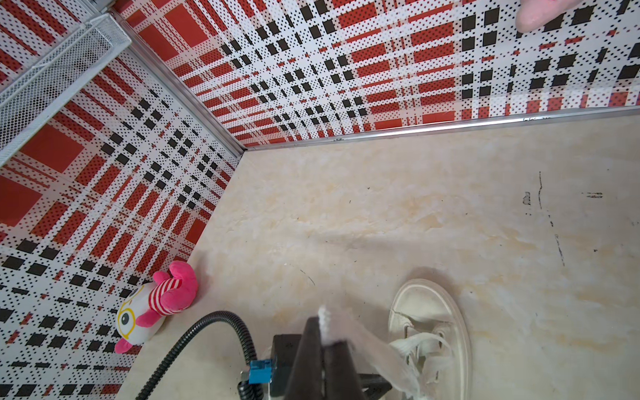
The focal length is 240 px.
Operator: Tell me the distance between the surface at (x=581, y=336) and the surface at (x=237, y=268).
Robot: 575 millimetres.
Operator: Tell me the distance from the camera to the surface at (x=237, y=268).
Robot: 569 millimetres.
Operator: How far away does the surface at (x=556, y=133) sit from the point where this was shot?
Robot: 409 millimetres.
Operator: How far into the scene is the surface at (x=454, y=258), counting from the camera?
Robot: 381 millimetres.
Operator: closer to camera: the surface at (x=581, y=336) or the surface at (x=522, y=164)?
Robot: The surface at (x=581, y=336).
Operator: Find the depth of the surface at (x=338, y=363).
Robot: 69 millimetres.
